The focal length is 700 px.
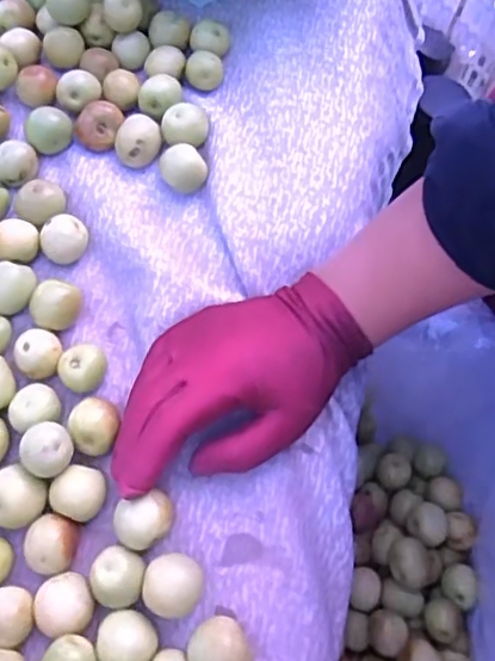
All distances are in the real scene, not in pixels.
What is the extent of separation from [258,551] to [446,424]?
29.9 cm

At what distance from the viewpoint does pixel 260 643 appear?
1.264 ft

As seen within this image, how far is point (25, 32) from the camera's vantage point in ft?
1.578

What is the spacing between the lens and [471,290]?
0.379 meters

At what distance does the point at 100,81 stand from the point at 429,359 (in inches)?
13.57

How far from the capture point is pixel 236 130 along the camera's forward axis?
0.472 meters

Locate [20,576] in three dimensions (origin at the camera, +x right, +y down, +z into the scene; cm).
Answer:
(-12.0, 12.8, 39.3)

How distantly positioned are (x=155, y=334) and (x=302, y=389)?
0.099m

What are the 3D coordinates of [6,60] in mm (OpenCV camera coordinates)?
(-169, -189, 465)

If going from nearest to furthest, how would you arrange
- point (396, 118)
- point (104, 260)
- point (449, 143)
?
point (449, 143) < point (104, 260) < point (396, 118)

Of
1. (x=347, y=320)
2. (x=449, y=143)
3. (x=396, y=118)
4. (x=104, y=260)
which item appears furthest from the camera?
(x=396, y=118)

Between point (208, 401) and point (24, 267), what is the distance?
0.150 meters

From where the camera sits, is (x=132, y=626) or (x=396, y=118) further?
(x=396, y=118)

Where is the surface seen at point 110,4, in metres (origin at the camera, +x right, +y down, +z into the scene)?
(-0.098, -0.233, 0.471)

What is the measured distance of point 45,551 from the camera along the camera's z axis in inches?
15.04

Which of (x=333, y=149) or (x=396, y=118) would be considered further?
(x=396, y=118)

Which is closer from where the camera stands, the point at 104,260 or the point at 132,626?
the point at 132,626

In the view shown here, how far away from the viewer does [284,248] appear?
0.440 meters

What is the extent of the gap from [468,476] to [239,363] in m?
0.328

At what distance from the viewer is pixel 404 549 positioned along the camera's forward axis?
586 millimetres

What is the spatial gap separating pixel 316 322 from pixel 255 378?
51 mm

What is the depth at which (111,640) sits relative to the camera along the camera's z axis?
1.210 ft

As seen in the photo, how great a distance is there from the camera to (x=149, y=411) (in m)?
0.373
